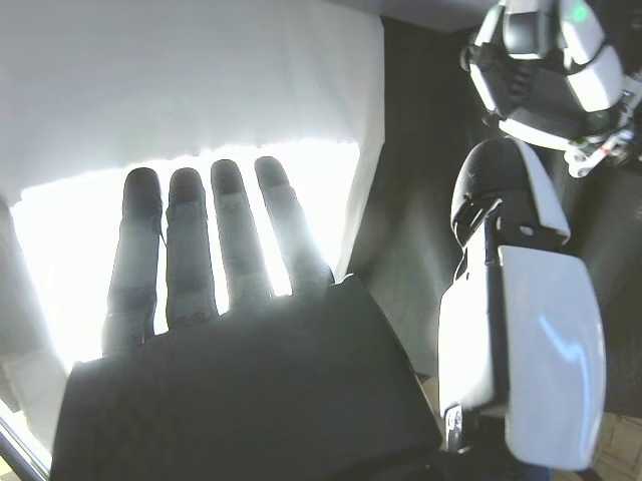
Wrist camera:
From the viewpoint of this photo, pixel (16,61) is 29 cm away.
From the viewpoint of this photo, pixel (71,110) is 33 cm away.
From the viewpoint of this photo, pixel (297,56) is 49 cm away.
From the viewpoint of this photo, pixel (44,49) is 30 cm away.
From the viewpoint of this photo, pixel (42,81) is 31 cm away.
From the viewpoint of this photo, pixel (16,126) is 30 cm away.
